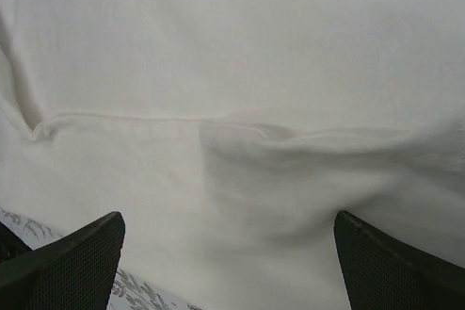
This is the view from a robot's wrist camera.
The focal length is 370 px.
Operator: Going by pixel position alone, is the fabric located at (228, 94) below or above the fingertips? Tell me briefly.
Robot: The fabric located at (228, 94) appears above the fingertips in the picture.
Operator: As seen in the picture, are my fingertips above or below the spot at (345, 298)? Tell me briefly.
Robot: In the picture, the fingertips are above the spot at (345, 298).
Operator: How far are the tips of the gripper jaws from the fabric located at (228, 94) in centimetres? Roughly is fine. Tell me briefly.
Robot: Approximately 7 cm.
